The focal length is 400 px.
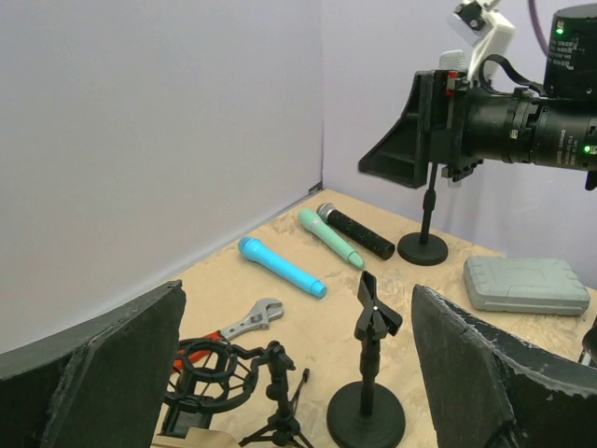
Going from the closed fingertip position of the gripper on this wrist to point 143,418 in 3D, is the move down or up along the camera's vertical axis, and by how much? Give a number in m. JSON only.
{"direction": "down", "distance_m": 0.029}

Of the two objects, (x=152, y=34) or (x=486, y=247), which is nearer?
(x=152, y=34)

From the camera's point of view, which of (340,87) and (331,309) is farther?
(340,87)

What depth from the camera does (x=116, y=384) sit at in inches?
3.83

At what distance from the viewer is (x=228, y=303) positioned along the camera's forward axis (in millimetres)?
775

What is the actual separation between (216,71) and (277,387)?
2.029 ft

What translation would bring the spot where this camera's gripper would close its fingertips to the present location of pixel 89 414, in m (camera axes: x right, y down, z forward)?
(-0.044, 0.015, -0.062)

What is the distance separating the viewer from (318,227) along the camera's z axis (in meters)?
0.924

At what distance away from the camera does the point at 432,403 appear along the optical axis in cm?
11.8

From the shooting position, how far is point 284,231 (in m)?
0.977

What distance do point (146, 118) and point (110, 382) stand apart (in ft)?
2.349

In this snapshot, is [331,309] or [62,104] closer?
[62,104]

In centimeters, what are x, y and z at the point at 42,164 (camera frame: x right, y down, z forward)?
(-39.6, -9.2, 63.9)

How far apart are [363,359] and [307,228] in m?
0.500

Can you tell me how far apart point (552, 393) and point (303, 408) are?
1.882 feet

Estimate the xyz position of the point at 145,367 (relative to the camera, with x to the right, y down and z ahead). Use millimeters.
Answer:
(-43, 40, 114)

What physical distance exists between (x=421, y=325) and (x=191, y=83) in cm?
75.0

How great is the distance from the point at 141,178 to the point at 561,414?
31.15 inches

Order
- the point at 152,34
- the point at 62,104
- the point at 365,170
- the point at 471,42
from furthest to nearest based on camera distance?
1. the point at 152,34
2. the point at 62,104
3. the point at 365,170
4. the point at 471,42

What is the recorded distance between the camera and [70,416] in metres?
0.079

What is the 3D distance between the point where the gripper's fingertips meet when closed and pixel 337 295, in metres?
0.642

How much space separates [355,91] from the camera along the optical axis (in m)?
0.980

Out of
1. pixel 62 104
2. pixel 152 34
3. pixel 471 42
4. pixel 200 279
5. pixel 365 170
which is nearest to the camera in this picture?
pixel 471 42

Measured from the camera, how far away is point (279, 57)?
0.906m

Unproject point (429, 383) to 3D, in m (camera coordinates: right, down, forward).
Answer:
(0.040, 0.049, 0.120)

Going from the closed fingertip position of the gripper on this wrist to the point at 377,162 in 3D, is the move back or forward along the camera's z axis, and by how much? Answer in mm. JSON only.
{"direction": "forward", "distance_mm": 234}

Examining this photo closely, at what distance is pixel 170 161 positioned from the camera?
2.612 feet
